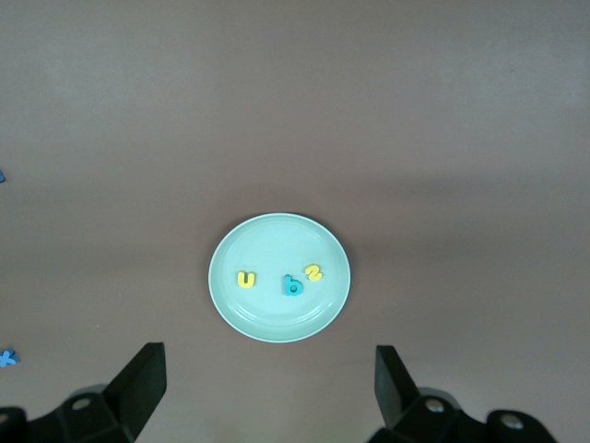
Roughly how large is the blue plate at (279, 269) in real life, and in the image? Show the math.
Real size ≈ 19.7 cm
Opposite edges: (208, 277), (349, 277)
Size in pixels = 349 − 208 = 141 px
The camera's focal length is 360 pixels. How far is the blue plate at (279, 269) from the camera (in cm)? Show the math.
Distance = focal length × real size / size in pixels = 360 × 19.7 / 141 = 50.3 cm
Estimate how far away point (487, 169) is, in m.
0.491
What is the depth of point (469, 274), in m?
0.534
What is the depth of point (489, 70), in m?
0.455
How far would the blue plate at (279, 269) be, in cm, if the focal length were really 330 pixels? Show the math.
Distance = focal length × real size / size in pixels = 330 × 19.7 / 141 = 46.1 cm
